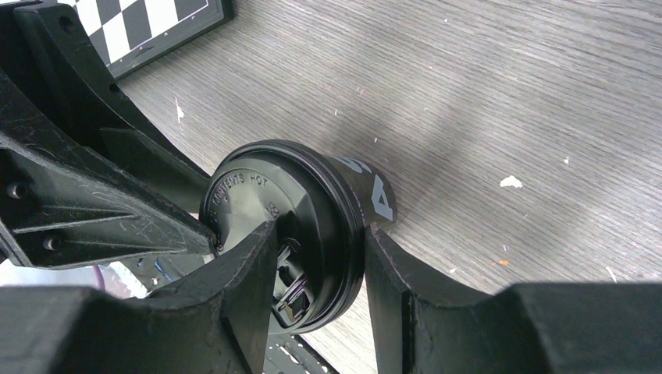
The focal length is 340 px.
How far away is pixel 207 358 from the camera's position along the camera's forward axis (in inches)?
2.40

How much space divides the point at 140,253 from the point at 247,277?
9.9 cm

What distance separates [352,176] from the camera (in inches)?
7.02

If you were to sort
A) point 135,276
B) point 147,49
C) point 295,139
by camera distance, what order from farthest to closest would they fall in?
point 135,276, point 147,49, point 295,139

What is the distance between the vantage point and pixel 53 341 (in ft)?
0.100

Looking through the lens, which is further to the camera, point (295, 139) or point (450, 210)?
point (295, 139)

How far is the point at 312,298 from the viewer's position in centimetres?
13.4

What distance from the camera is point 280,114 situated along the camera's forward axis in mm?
256

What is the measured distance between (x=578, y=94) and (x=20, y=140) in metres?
0.239

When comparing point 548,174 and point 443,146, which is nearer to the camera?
point 548,174

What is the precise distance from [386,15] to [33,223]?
21.2 cm

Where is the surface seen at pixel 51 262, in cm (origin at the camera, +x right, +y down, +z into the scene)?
(-12.7, 3.3, 15.4)

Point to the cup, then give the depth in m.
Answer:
(375, 195), 0.204 m

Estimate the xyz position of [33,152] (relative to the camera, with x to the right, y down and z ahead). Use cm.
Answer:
(-10.8, -1.4, 12.3)

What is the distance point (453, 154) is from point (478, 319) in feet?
0.549

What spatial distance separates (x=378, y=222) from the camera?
0.203m

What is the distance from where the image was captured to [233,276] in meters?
0.087

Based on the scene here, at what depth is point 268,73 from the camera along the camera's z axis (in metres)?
0.256
